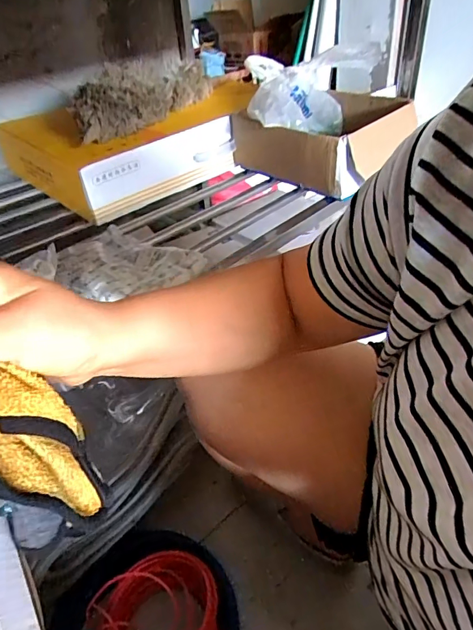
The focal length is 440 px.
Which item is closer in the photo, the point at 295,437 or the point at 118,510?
the point at 295,437

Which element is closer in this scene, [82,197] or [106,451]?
[106,451]

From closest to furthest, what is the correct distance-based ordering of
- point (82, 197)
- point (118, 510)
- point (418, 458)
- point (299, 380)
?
point (418, 458) < point (299, 380) < point (118, 510) < point (82, 197)

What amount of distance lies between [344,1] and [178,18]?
1308mm

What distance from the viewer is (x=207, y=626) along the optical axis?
61.9cm

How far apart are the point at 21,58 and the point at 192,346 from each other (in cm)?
112.5

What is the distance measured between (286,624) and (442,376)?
1.899 ft

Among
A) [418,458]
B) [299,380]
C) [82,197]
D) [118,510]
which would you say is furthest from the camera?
[82,197]

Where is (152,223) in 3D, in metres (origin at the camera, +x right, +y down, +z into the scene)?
(-0.167, -0.182, 0.876)

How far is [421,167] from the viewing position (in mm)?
235

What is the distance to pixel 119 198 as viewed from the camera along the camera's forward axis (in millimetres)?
827

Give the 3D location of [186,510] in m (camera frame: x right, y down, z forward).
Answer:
(-0.088, 0.347, 0.782)

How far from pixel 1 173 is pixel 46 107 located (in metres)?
0.206

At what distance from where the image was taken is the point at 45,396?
0.224 metres

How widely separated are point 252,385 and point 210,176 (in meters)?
0.640

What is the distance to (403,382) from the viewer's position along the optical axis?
281mm

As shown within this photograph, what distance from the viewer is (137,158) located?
820 millimetres

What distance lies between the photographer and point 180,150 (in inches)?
34.85

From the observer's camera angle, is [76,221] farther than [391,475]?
Yes

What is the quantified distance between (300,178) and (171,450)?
56.2 cm

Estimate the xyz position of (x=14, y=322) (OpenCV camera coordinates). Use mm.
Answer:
(-108, 4, 215)

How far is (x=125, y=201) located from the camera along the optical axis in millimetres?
840

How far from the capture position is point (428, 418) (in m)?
0.257
